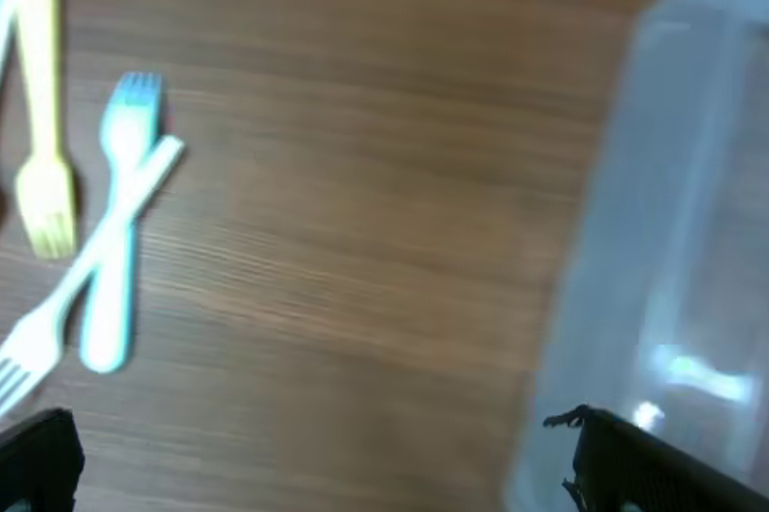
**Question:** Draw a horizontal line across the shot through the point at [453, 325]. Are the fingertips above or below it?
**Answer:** below

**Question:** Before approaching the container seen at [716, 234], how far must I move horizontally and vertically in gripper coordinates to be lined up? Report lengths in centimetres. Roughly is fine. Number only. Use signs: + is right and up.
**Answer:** [21, -4]

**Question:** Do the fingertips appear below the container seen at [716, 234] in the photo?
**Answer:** yes

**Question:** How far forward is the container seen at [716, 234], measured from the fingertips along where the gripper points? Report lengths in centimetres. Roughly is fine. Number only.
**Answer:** 19

